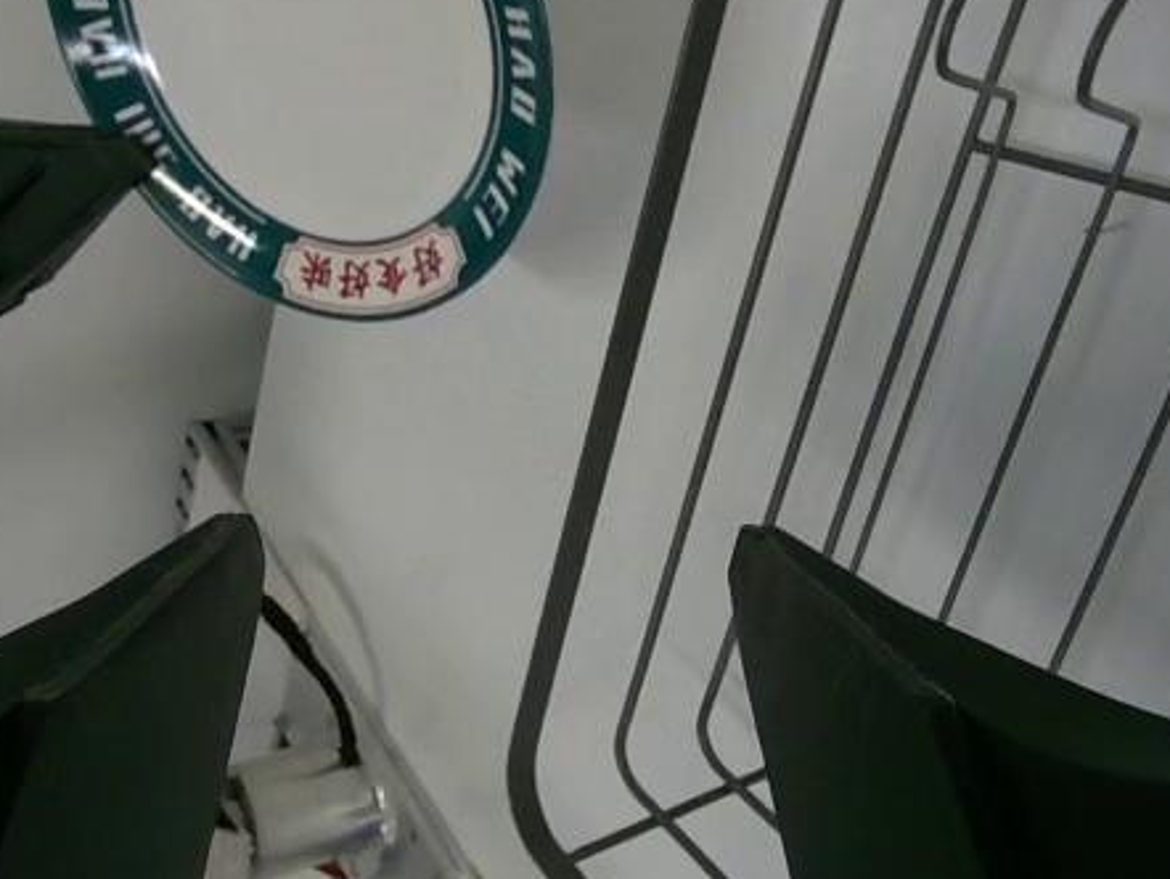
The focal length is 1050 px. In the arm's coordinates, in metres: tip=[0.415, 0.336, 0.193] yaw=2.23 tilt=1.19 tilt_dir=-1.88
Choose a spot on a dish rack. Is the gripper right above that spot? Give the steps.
Dish rack: pixel (1052, 422)
Going straight down, the gripper lands at: (1125, 484)
Offset right in the picture: about -0.018 m
Offset up in the picture: about 0.015 m
Picture right, in the arm's axes = (cos(yaw), sin(yaw)) = (cos(2.23), sin(2.23)) = (-0.612, 0.790)
Picture up, in the arm's axes = (-sin(yaw), cos(yaw)) = (-0.790, -0.612)
Move = offset right * picture right + offset up * picture up = -0.018 * (-0.612, 0.790) + 0.015 * (-0.790, -0.612) = (-0.001, -0.023) m
Target = tip + move = (0.415, 0.336) + (-0.001, -0.023) = (0.414, 0.313) m
Length of the move = sqrt((-0.001)^2 + (-0.023)^2) = 0.023 m
Lined up (within 0.02 m)? 0.023 >= 0.02, so no
